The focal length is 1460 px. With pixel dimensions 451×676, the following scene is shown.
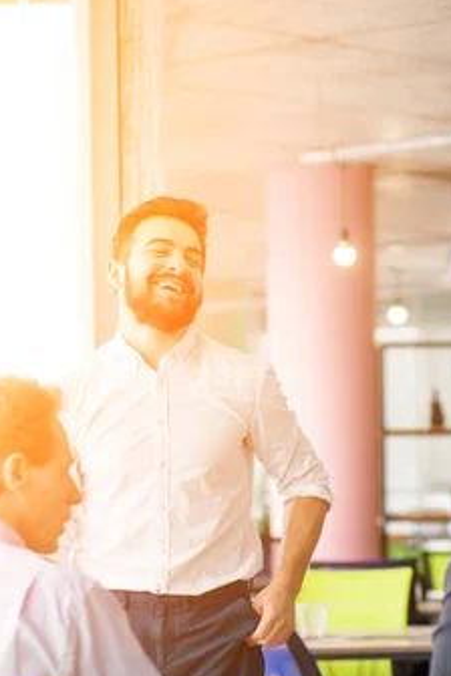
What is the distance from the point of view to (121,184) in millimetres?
4663

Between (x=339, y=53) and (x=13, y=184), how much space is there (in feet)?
12.9

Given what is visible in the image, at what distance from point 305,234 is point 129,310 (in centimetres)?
762

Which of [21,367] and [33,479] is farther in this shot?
[21,367]

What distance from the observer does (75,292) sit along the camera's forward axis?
4784 millimetres

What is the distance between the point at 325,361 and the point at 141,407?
7.68 meters

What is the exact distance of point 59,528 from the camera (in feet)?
8.03

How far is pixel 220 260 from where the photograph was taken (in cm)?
1622

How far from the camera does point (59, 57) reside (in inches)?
194

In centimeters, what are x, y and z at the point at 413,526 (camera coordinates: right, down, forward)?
(238, 238, 1841)

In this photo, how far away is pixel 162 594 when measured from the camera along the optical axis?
131 inches

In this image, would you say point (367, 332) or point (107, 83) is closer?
point (107, 83)

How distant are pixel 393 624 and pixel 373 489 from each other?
15.0 feet

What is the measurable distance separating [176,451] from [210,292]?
1568 centimetres

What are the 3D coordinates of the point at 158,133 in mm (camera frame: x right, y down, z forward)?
(-219, -662, 4722)

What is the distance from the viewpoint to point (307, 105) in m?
9.60

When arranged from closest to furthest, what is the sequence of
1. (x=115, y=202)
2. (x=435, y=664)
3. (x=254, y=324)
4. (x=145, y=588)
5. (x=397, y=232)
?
1. (x=435, y=664)
2. (x=145, y=588)
3. (x=115, y=202)
4. (x=397, y=232)
5. (x=254, y=324)

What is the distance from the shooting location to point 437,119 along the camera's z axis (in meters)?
10.0

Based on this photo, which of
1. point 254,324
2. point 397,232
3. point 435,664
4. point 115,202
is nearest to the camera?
point 435,664

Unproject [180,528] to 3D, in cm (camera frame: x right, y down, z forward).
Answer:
(-11, 44, 341)

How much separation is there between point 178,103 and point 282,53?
123cm

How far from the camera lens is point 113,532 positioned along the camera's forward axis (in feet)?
11.2
